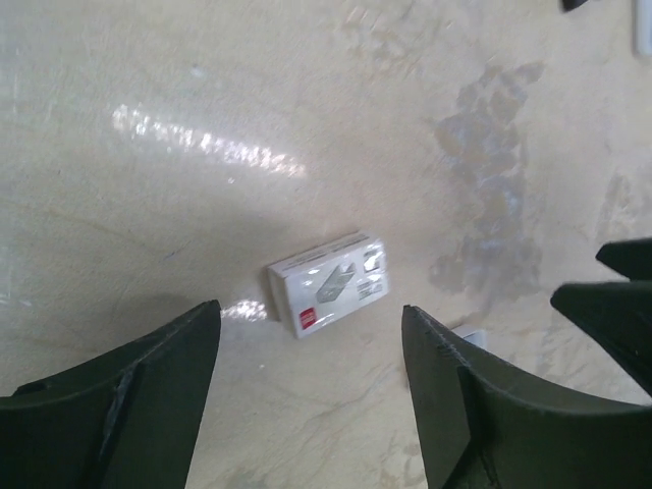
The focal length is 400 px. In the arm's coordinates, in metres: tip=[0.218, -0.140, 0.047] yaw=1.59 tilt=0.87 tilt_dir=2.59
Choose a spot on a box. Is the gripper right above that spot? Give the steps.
Box: at (322, 284)
Where the gripper would land: (274, 295)
Error right in the image ≈ 0.020 m
Error up in the image ≈ 0.004 m
Image right, in the arm's axes = (cos(yaw), sin(yaw)) = (cos(1.59), sin(1.59)) = (-0.019, 1.000)
Image up, in the arm's axes = (-sin(yaw), cos(yaw)) = (-1.000, -0.019)
Move = error right × image right + error up × image up = 0.020 × (-0.019, 1.000) + 0.004 × (-1.000, -0.019) = (-0.004, 0.020) m
Goal = tip + move = (0.218, -0.140) + (-0.004, 0.020) = (0.214, -0.120) m
Length of the move = √((-0.004)² + 0.020²) = 0.02040 m
Lined up (within 0.02 m)? 0.02040 ≥ 0.02, so no
